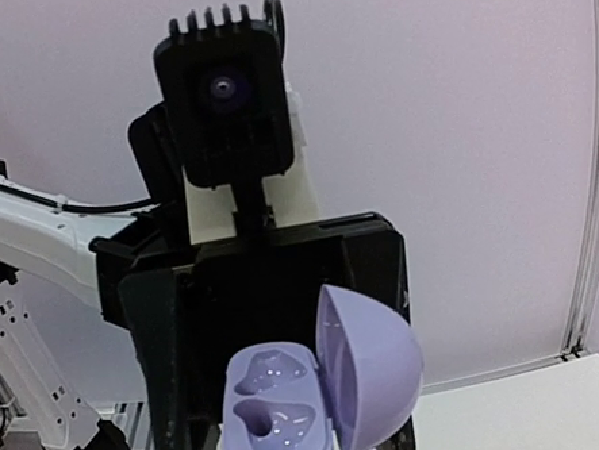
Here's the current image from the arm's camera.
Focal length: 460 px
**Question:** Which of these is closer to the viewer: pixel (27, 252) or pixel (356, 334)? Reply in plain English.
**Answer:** Going with pixel (356, 334).

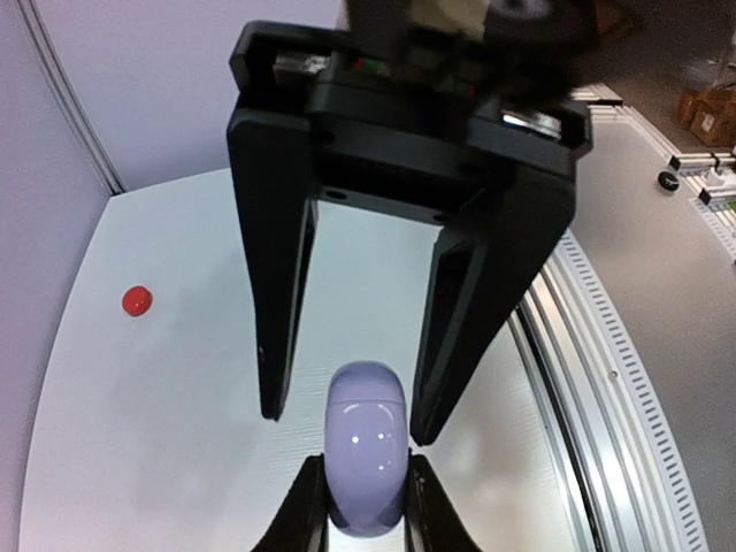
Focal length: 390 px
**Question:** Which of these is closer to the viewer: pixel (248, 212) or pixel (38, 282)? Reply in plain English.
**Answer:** Going with pixel (248, 212).

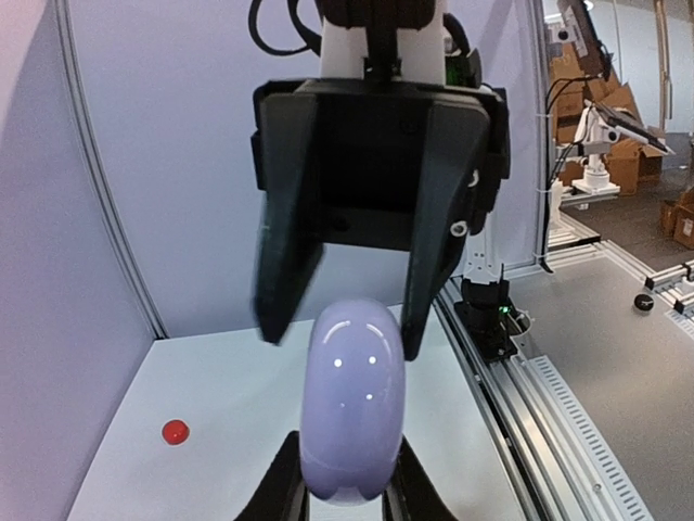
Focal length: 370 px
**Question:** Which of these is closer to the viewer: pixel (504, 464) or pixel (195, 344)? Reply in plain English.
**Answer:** Going with pixel (504, 464).

